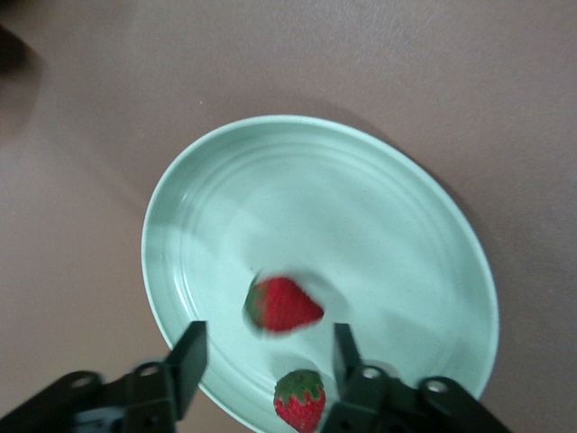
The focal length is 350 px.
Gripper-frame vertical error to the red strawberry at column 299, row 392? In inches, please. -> down by 1.7 in
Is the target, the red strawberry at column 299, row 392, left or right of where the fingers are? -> right
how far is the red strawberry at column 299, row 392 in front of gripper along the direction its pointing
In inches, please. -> 1.5 in
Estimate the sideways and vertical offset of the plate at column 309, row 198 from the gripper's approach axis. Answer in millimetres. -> right by 20 mm and up by 71 mm
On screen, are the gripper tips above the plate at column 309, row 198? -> no
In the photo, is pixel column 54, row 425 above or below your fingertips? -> below
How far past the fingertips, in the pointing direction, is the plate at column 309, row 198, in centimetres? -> 3.1 cm
